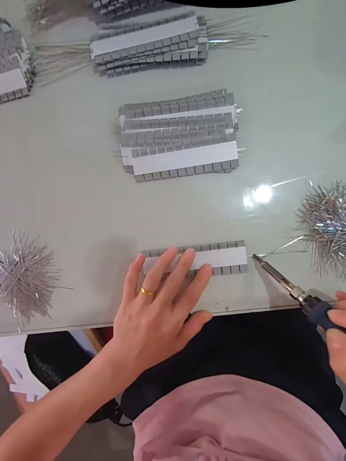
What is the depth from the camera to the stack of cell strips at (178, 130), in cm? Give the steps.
Edge pixels: (119, 136), (237, 136)
Real size parallel to the image plane ≈ 14.1 cm
Apparent size = 237 - 119 = 118 px
Focal length ≈ 220 px
Depth = focal length * real size / apparent size = 220 * 14.1 / 118 = 26.3 cm
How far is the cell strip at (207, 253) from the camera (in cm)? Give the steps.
Edge pixels: (142, 266), (247, 256)
Real size parallel to the image plane ≈ 12.8 cm
Apparent size = sqrt((247 - 142)^2 + (266 - 256)^2) = 105 px
Depth = focal length * real size / apparent size = 220 * 12.8 / 105 = 26.8 cm
